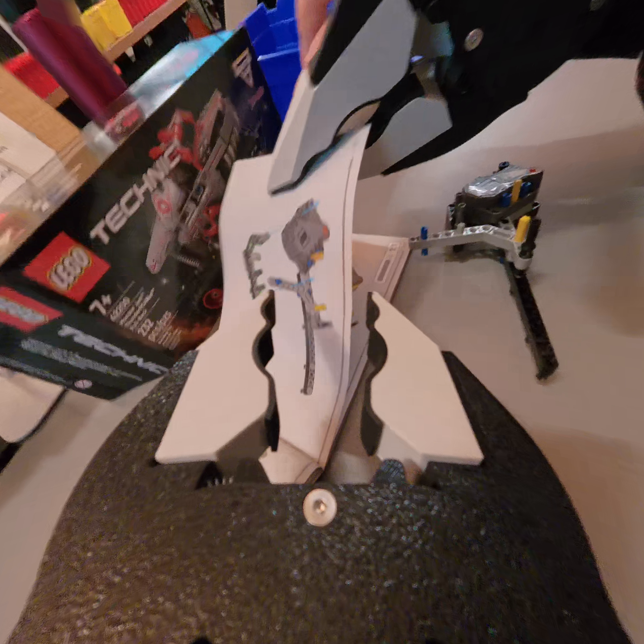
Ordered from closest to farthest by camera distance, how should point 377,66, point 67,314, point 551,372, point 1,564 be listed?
point 377,66
point 551,372
point 67,314
point 1,564

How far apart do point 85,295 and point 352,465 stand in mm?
201

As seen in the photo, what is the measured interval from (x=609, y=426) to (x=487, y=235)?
0.128 m

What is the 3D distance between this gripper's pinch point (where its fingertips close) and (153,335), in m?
0.151

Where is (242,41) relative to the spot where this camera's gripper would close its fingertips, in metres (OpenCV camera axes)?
(-0.067, -0.222, 0.075)

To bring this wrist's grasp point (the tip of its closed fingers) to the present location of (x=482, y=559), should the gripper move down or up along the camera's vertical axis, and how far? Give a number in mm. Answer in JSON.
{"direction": "down", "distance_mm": 53}

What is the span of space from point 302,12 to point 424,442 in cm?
17.9

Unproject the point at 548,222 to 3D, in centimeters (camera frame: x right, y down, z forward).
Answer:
(17.6, -7.7, 21.0)

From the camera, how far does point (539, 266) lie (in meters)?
0.196

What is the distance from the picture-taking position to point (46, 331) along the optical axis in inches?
6.96

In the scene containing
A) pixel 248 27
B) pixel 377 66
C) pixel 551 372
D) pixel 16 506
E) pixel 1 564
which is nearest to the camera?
pixel 377 66

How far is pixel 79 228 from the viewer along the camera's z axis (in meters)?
0.162

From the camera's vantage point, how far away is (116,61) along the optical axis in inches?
55.17

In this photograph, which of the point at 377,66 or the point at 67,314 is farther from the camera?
the point at 67,314

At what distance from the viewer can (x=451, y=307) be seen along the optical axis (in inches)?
7.92

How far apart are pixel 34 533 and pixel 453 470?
1.098ft

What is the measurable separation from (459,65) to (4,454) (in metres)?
0.478

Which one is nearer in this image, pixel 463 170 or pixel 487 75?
pixel 487 75

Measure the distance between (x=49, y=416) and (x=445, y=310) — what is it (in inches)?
15.54

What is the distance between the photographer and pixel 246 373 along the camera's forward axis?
8.4cm

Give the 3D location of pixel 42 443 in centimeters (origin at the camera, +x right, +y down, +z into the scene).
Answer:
(-27.3, 11.8, 26.3)

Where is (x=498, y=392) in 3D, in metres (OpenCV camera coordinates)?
(0.108, 0.044, 0.166)

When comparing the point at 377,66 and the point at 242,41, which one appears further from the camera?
the point at 242,41

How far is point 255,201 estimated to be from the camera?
179mm

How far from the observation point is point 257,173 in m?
0.178

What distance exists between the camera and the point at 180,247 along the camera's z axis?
0.716ft

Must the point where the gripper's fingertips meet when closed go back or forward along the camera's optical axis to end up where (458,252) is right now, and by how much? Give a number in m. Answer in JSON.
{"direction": "forward", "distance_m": 0.052}
